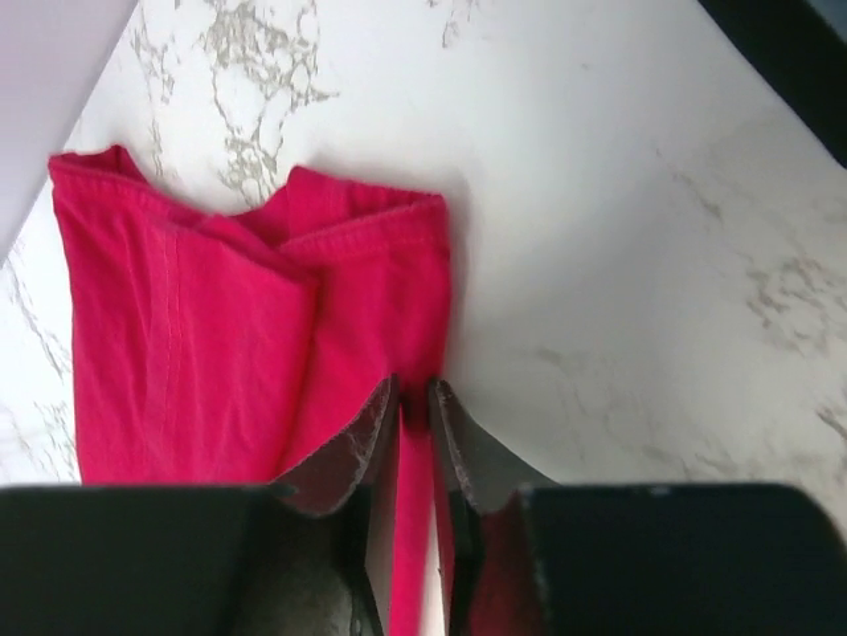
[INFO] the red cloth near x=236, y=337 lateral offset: 6 cm to the left.
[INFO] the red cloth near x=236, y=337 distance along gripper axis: 3 cm.
